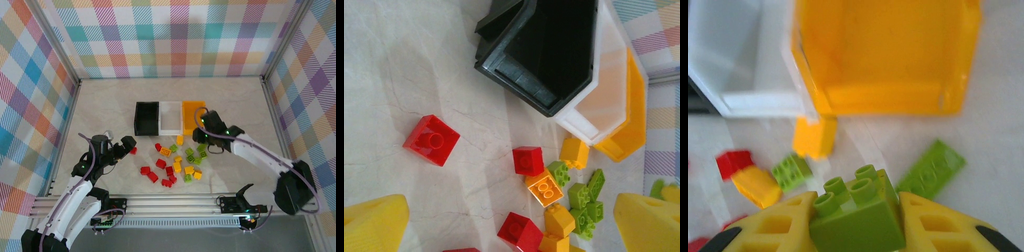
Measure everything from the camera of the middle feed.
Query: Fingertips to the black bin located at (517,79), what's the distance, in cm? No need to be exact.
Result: 15 cm, roughly.
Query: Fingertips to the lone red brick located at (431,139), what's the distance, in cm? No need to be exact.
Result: 10 cm, roughly.
